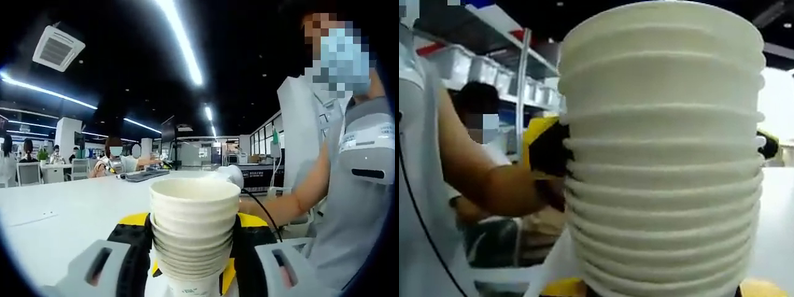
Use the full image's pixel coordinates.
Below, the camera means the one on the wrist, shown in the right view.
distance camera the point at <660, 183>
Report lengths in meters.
0.059
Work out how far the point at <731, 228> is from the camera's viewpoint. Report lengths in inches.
2.3
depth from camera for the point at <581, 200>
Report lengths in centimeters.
7.6
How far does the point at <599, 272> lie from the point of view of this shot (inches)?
2.8
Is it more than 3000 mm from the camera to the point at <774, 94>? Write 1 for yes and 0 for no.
1
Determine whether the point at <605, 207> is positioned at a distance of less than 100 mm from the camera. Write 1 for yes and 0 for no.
1
